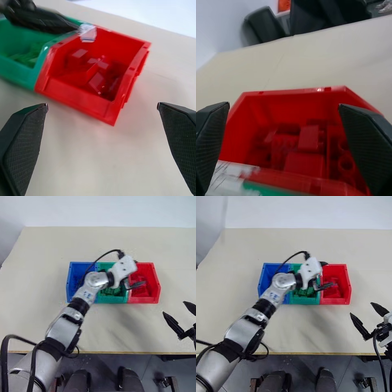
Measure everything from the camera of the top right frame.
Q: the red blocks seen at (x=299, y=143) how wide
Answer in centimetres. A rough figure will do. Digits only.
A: 3
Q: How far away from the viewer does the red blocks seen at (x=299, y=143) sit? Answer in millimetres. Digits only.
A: 175
